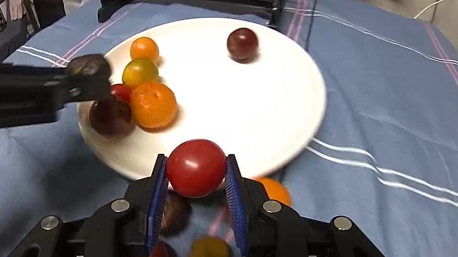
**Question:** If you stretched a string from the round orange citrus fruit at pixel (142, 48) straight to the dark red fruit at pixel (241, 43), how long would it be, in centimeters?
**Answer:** Taking depth into account, the round orange citrus fruit at pixel (142, 48) and the dark red fruit at pixel (241, 43) are 11.9 cm apart.

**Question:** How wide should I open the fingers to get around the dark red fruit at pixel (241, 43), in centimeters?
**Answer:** The breadth of the dark red fruit at pixel (241, 43) is about 3.9 cm.

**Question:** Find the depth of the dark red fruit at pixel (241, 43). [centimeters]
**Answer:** The dark red fruit at pixel (241, 43) has a depth from the camera of 27.4 cm.

